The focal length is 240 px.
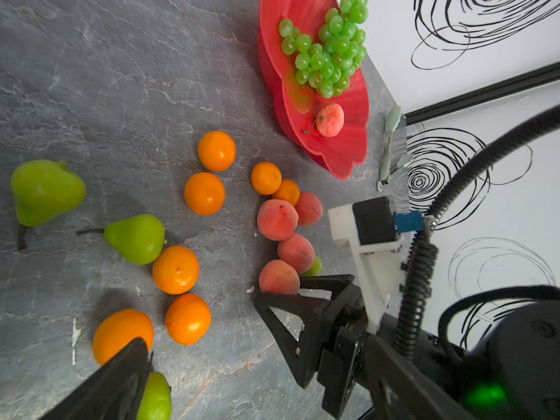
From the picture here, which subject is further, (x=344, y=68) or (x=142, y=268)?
(x=344, y=68)

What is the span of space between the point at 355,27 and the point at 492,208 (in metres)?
0.64

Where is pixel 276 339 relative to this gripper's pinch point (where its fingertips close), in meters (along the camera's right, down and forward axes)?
(0.005, 0.057, 0.116)

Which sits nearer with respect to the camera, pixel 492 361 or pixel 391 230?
pixel 492 361

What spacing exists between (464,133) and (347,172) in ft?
2.19

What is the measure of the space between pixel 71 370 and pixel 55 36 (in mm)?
192

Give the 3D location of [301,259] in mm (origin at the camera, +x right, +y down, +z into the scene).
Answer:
(21, 49, 254)

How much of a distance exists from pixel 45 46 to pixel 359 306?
0.889 feet

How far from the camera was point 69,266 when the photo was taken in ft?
0.42

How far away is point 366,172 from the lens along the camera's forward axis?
0.52 meters

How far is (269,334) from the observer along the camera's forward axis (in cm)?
25.5

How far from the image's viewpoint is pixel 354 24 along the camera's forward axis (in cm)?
32.5

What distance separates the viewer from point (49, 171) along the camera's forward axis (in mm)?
109

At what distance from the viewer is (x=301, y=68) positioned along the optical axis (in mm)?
315

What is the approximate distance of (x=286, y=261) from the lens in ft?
0.84

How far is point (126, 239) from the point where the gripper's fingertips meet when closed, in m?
0.10

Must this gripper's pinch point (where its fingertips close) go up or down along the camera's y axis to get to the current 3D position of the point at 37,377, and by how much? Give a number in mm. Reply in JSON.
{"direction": "down", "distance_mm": 35}

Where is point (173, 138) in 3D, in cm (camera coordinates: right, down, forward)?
(-9.0, -5.6, 18.9)

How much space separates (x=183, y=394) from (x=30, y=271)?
0.14m

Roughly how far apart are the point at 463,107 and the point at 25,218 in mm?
992

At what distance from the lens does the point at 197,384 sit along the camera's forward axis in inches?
7.33

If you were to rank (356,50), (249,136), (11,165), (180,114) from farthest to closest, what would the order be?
(356,50) > (249,136) > (180,114) > (11,165)

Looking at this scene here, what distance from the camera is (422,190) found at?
2.642ft

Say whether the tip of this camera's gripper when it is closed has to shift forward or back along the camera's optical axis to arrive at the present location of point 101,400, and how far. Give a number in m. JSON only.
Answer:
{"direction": "back", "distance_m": 0.032}

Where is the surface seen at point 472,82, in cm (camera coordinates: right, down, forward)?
(53.9, -33.7, 72.6)

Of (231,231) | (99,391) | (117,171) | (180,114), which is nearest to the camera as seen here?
(99,391)

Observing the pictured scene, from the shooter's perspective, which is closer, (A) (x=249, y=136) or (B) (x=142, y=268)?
(B) (x=142, y=268)
